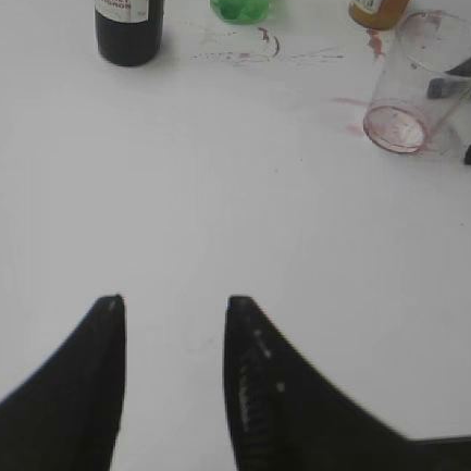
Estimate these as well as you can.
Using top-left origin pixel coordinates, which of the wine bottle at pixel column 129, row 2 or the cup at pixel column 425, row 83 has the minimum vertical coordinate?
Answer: The wine bottle
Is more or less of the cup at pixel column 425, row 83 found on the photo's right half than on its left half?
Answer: More
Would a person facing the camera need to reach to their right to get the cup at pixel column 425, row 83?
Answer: No
